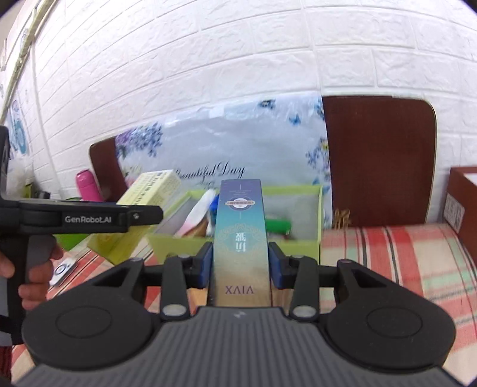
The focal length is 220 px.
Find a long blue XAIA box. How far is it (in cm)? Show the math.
Pixel: (240, 232)
Edges: (213, 244), (267, 242)
Size in the image = √((267 − 213)² + (244 − 242)²) = 54 px
Real size ≈ 3.1 cm
Distance = focal length × real size ÷ size in the image = 220 × 3.1 ÷ 54 = 12.6 cm
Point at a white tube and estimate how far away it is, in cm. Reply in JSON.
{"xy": [198, 213], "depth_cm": 40.2}
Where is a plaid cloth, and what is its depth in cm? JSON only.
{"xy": [396, 253], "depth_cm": 28.5}
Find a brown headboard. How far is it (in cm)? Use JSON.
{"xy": [379, 157], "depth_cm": 32.3}
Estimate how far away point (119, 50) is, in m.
0.407
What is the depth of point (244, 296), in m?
0.102
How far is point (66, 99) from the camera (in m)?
0.535
